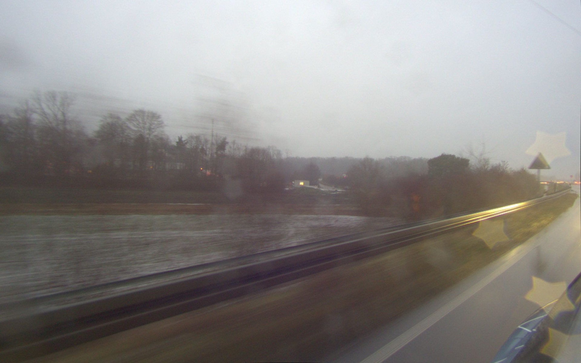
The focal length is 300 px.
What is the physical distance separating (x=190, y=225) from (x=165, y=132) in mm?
2008

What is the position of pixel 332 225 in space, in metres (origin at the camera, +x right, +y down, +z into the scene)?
(1.29, 1.29, 8.53)

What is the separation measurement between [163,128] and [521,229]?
9892mm

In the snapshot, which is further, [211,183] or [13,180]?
[211,183]

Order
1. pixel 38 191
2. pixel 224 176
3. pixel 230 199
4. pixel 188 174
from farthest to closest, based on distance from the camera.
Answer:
pixel 224 176 → pixel 230 199 → pixel 188 174 → pixel 38 191

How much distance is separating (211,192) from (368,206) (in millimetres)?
5238

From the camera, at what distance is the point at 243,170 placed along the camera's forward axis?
647 cm

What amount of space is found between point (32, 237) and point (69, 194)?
2.82 feet

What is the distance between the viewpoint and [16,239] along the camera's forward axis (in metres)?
4.00

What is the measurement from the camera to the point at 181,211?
5.02 m

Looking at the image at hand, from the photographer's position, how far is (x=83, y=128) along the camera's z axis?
4.51 metres

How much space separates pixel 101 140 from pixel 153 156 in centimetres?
83

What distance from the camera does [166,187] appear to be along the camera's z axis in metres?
5.37

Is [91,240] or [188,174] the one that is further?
[91,240]

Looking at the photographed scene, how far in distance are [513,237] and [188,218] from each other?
307 inches

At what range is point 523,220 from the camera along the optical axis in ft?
35.5

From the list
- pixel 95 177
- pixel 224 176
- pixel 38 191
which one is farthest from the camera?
pixel 224 176

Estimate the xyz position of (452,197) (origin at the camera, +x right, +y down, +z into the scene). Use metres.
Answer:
(7.93, 0.88, 14.32)

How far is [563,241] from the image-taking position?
7368 millimetres

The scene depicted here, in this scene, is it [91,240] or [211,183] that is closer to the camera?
[211,183]

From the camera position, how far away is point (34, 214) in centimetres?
399

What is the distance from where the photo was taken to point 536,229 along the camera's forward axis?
9017mm

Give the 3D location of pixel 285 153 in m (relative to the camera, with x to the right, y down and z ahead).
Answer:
(-0.02, -0.52, 6.59)
